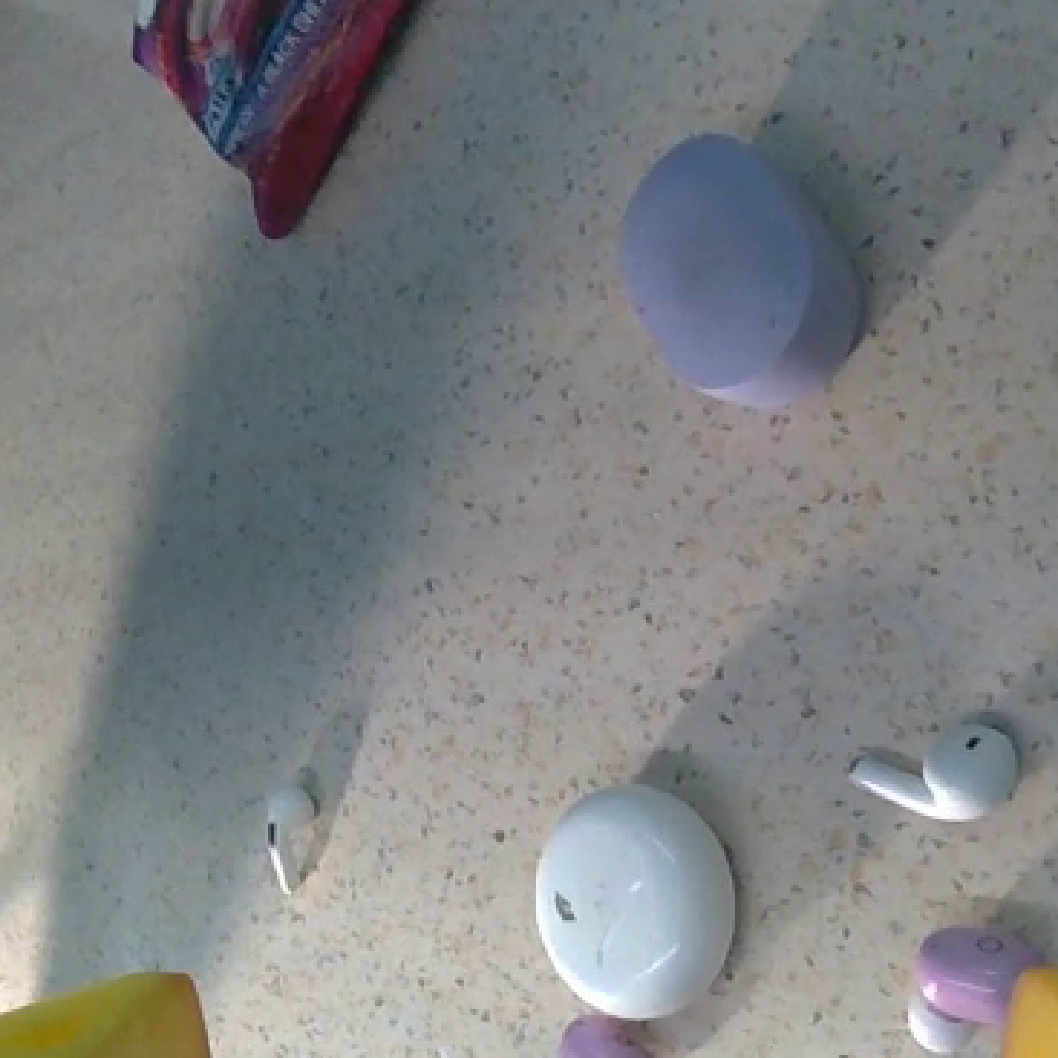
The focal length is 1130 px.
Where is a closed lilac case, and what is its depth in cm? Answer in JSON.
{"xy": [736, 269], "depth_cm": 22.2}
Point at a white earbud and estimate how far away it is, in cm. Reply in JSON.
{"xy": [938, 774], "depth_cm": 20.0}
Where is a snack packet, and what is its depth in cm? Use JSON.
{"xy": [281, 24], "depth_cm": 34.2}
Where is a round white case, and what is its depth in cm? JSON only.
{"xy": [635, 898], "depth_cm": 23.3}
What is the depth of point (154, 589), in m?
0.44
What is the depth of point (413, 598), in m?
0.33
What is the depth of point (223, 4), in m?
0.36
